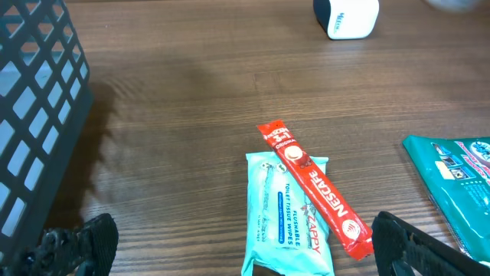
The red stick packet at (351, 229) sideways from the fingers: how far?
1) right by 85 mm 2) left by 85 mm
1
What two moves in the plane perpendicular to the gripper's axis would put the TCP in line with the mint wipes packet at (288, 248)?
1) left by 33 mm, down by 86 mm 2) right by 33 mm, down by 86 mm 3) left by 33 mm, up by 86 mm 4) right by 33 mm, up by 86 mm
2
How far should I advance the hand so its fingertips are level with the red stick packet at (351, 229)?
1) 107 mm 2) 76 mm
2
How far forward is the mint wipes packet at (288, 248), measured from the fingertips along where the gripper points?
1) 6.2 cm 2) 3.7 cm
1
